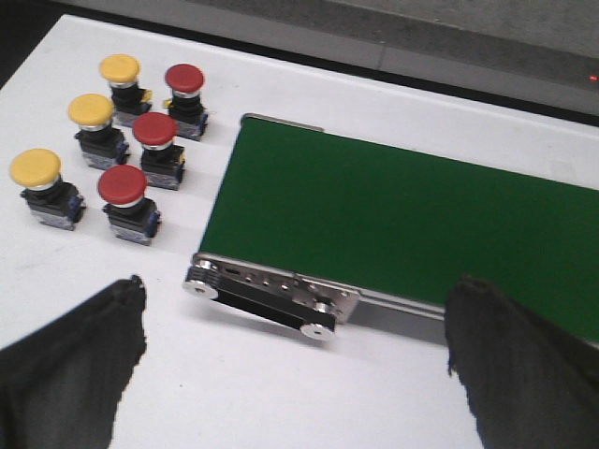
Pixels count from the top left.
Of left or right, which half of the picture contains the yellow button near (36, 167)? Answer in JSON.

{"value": "left"}

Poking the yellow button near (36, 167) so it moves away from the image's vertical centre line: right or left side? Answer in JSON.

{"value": "right"}

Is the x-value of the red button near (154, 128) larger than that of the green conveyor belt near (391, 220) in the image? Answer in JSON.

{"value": "no"}

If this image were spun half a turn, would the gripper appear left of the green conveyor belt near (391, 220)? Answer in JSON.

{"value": "no"}

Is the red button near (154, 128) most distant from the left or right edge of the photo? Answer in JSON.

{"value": "right"}

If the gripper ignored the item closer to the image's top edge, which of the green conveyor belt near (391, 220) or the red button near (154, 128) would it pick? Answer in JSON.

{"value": "the green conveyor belt"}

